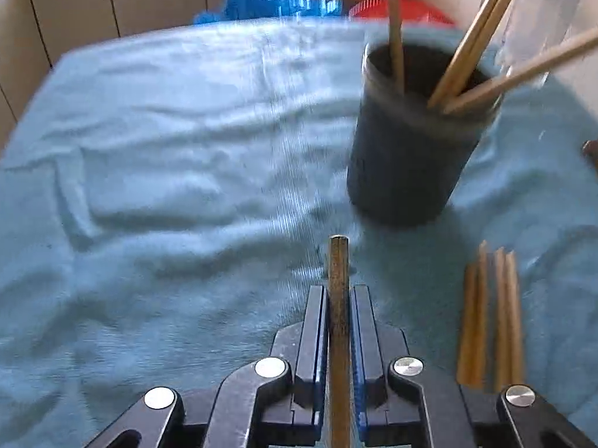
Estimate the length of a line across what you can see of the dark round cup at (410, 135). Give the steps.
True size ≈ 7.0 cm
Edges: (356, 128), (476, 145)
Apparent size = √((476 - 356)² + (145 - 128)²) = 121 px
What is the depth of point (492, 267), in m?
0.228
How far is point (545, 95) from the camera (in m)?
0.397
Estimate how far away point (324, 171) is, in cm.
26.5
